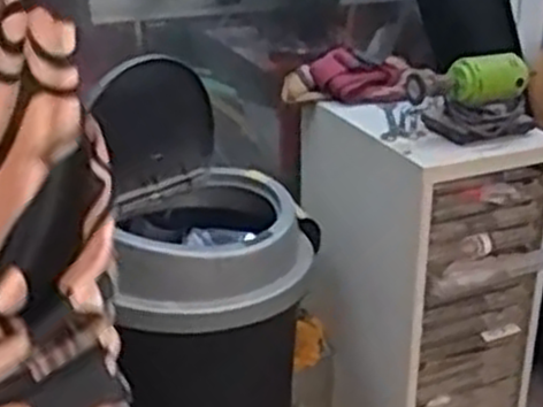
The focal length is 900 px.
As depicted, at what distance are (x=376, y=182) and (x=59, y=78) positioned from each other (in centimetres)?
121.4

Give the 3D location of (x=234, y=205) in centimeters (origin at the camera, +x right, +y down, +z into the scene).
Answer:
(-6.1, 0.4, 157.4)

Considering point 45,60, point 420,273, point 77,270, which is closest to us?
point 45,60

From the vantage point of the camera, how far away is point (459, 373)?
1580 millimetres

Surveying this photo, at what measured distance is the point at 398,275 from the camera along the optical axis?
1491 mm

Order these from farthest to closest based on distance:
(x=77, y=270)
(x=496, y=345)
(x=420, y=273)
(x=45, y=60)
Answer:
(x=496, y=345)
(x=420, y=273)
(x=77, y=270)
(x=45, y=60)

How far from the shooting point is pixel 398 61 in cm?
168.4

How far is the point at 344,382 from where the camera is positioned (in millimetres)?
1739

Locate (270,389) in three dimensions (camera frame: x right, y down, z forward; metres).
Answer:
(0.000, 0.317, 1.540)

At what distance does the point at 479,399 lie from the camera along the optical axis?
1642mm

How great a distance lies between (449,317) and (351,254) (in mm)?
216

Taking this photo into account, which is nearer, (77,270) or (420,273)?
(77,270)

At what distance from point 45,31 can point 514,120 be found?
123.2 cm

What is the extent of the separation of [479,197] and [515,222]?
12.6cm

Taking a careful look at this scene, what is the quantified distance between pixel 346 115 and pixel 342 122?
2.9 cm

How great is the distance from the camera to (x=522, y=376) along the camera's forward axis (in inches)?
65.00

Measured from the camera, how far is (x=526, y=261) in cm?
152.3

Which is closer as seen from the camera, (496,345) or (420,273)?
(420,273)

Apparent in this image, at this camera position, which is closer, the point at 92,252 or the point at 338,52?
the point at 92,252

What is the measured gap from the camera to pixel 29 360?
0.32 m

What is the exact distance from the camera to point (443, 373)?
1.56m

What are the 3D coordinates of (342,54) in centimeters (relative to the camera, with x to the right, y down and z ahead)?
(13.0, -26.7, 164.1)

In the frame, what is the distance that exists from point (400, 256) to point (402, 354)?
0.19 metres
